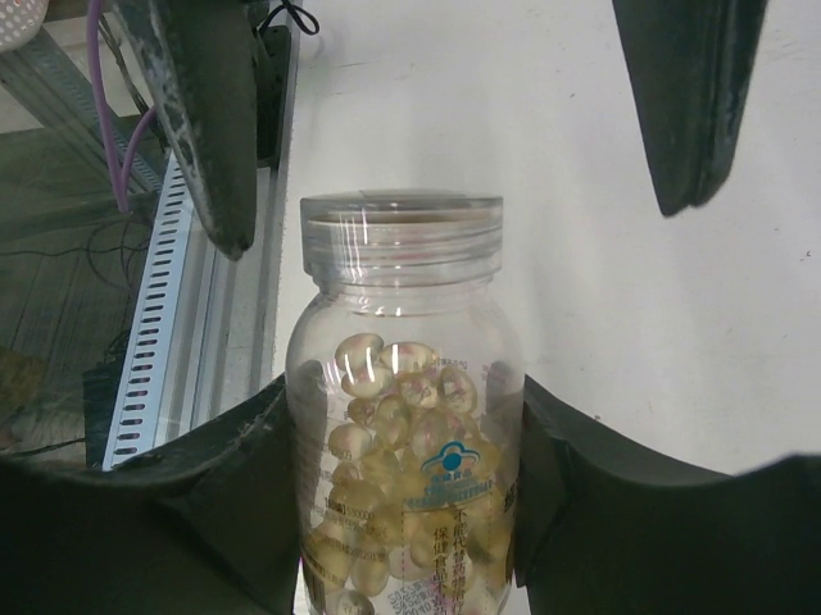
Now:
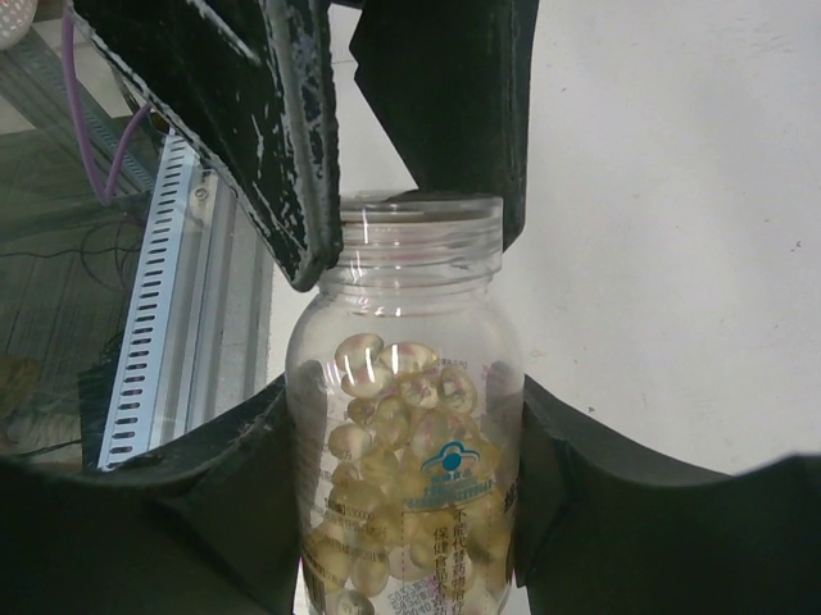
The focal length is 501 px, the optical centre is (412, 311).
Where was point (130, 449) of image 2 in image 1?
[134, 450]
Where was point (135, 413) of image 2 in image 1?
[140, 414]
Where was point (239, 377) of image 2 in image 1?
[244, 379]
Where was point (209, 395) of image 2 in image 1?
[214, 397]
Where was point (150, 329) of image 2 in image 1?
[156, 331]
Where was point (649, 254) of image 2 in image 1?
[657, 261]
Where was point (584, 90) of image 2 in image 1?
[593, 95]
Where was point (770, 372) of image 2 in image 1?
[778, 382]
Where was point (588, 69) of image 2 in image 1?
[597, 75]
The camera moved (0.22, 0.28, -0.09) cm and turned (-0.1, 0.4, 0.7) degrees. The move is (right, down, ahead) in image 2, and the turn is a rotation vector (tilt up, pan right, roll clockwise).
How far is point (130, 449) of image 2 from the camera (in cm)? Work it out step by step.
Same point in image 1: (134, 450)
Lens distortion: small
With the camera's turn undone = (134, 450) rotated by (0.1, -0.4, -0.7) degrees = (131, 453)
Parallax in y = 453 - 449 = 4 px, too small to triangulate
Estimated depth: about 36.6 cm
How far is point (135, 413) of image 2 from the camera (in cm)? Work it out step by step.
Same point in image 1: (140, 414)
Lens distortion: small
With the camera's turn undone = (140, 414) rotated by (0.1, -0.4, -0.7) degrees = (137, 417)
Parallax in y = 417 - 413 = 4 px, too small to triangulate
Estimated depth: about 37.7 cm
